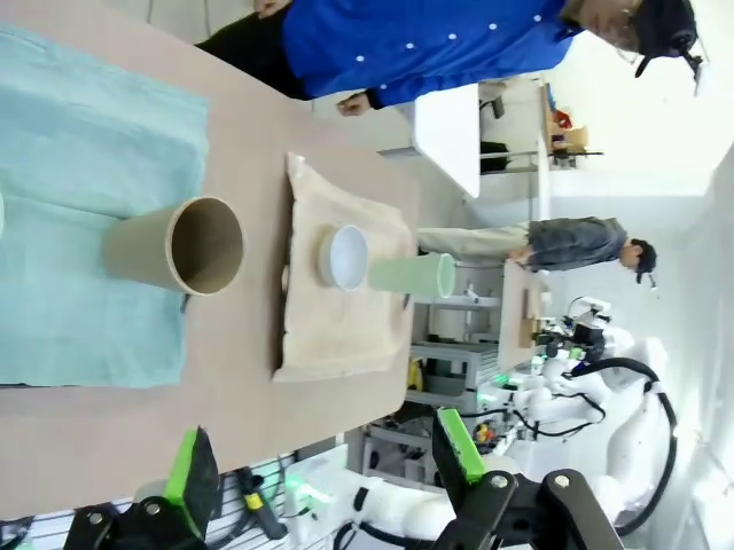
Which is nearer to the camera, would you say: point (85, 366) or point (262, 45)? point (85, 366)
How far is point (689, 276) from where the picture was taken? 3.441m
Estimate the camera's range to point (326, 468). 0.941m
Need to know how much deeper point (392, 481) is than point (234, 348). 1.887m
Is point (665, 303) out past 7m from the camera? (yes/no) no
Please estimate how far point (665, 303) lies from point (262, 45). 4.659m
